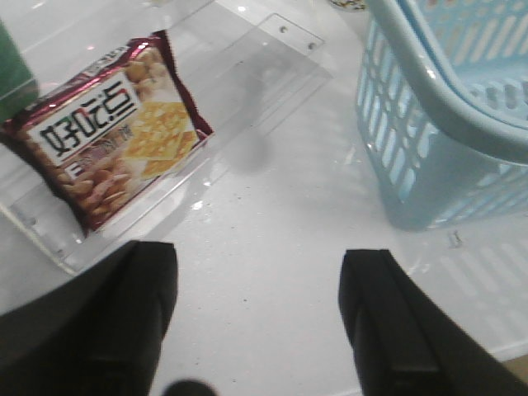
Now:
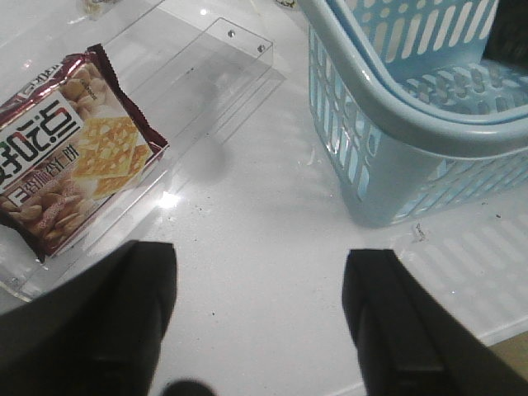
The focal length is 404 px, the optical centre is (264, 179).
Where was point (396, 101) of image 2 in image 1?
[461, 102]
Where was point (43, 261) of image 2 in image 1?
[87, 236]
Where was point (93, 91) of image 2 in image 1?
[153, 75]
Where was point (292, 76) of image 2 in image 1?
[337, 75]
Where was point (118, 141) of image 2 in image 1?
[169, 125]
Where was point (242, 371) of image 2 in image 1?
[272, 358]
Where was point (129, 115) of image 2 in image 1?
[181, 101]
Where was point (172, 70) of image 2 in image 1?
[219, 61]
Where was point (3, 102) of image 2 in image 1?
[69, 79]
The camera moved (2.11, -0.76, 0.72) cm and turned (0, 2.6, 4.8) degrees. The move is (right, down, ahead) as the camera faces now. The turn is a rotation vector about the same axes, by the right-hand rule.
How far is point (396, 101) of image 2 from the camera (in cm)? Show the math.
Match in image 1: (461, 102)
Lens distortion: small
Corrected for the turn = (461, 102) rotated by (0, -2.6, -4.8) degrees = (432, 88)
Disparity in x = 432 - 396 = 36 px
Pixels from centre = 432 - 264 = 168 px
Depth = (focal length · move right - pixels from centre · move ahead) / disparity = (404 · 2.11 - 168 · 0.72) / 36 = (852.44 - 120.96) / 36 = 731.48 / 36 = 20.3 cm
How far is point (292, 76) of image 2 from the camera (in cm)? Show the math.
Match in image 1: (337, 75)
Lens distortion: small
Corrected for the turn = (337, 75) rotated by (0, -2.6, -4.8) degrees = (309, 71)
Disparity in x = 309 - 292 = 17 px
Pixels from centre = 309 - 264 = 45 px
Depth = (focal length · move right - pixels from centre · move ahead) / disparity = (404 · 2.11 - 45 · 0.72) / 17 = (852.44 - 32.4) / 17 = 820.04 / 17 = 48.2 cm
